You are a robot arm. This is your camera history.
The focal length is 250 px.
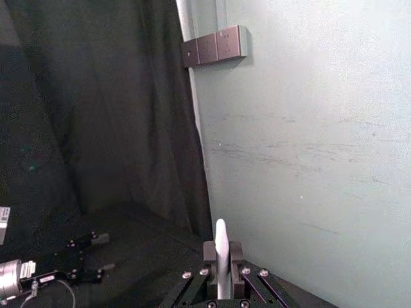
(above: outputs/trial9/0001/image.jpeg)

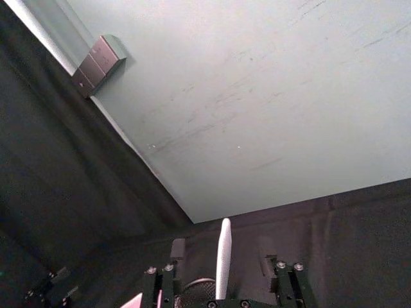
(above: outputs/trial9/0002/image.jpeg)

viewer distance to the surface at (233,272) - 40.7 cm
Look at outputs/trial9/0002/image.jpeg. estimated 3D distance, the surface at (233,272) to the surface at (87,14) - 85.6 cm
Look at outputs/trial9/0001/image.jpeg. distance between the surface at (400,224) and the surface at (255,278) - 66.8 cm
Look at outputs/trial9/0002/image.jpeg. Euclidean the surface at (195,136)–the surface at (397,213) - 63.9 cm
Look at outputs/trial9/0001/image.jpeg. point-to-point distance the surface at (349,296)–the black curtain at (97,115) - 99.7 cm
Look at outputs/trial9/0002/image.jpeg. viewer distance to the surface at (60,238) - 89.7 cm
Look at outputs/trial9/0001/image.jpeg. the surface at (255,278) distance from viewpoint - 12.9 cm
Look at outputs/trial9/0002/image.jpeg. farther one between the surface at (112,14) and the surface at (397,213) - The surface at (112,14)
